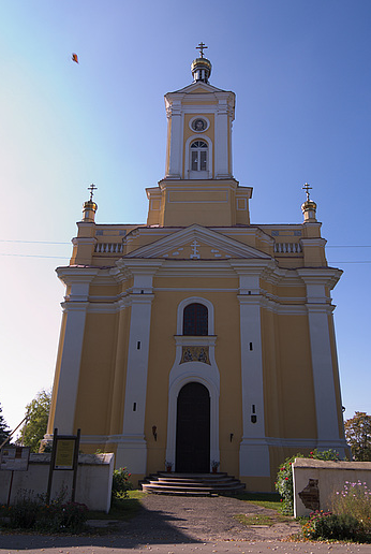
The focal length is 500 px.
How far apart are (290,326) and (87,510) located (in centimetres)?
1397

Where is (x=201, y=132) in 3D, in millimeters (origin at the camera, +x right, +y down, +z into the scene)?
(850, -7872, 27141)

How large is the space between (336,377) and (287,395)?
2.29 metres

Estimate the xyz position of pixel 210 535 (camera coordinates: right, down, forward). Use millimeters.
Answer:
(508, 5133, 10239)

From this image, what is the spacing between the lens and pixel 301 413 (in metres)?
21.8

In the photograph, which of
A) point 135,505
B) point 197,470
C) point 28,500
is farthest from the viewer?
point 197,470

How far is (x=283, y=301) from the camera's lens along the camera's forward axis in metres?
23.4

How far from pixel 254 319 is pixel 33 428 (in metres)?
25.4

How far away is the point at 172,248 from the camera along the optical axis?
2340 centimetres

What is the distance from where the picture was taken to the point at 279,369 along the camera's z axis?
2237cm

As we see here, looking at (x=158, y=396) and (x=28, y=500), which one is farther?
(x=158, y=396)

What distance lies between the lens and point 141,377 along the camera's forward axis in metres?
21.3

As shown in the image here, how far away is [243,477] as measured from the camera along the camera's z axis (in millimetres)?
19474

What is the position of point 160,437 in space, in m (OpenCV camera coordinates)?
(-1.00, 6.42, 20.50)

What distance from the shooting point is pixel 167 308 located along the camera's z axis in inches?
885

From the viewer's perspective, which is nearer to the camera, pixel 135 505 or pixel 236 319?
pixel 135 505

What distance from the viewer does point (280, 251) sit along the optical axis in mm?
24564

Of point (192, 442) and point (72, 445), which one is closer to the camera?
point (72, 445)

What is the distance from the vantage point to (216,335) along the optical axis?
21.8m

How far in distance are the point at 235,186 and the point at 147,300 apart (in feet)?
25.6

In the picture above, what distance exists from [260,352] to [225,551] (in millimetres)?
13232

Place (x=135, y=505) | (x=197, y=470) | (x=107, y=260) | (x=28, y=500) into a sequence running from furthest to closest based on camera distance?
(x=107, y=260) > (x=197, y=470) > (x=135, y=505) > (x=28, y=500)

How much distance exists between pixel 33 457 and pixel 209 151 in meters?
18.7
